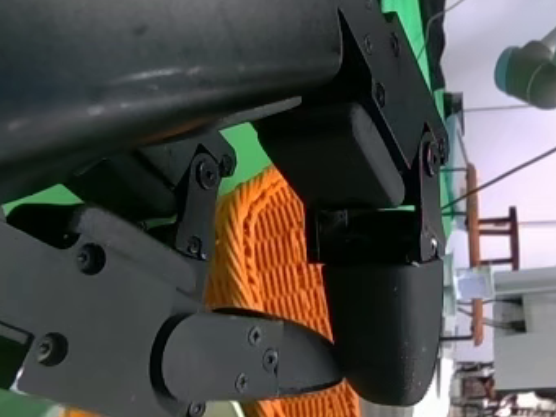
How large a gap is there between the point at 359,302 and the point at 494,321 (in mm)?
1452

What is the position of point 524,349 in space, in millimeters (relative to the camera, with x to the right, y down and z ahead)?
(544, 311, 1342)

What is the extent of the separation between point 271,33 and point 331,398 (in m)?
0.47

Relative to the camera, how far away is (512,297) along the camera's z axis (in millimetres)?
1538

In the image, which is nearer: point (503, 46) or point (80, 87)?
point (80, 87)

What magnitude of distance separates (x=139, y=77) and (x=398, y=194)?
7.3cm

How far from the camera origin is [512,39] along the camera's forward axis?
1.86 meters

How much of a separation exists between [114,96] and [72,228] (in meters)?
0.03

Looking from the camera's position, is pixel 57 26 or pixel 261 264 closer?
pixel 57 26

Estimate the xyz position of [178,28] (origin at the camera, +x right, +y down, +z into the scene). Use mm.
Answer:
(-11, -20, 73)

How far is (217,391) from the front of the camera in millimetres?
109

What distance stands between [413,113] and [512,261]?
1.17 meters

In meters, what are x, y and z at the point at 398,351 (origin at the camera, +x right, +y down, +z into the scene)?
(0.026, 0.031, 0.134)

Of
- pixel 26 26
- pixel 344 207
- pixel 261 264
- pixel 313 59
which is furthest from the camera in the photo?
pixel 261 264

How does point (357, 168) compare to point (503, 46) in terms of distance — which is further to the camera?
point (503, 46)

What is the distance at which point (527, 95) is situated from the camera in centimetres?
145.2

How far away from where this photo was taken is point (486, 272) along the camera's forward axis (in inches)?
38.98

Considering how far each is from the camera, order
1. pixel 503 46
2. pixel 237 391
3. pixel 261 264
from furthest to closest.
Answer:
1. pixel 503 46
2. pixel 261 264
3. pixel 237 391

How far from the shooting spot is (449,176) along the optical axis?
4.492 feet

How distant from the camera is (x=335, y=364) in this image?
14.3cm

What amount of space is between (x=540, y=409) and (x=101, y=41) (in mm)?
5719

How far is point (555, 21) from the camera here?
179.9 centimetres

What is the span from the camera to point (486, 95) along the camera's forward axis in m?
1.98
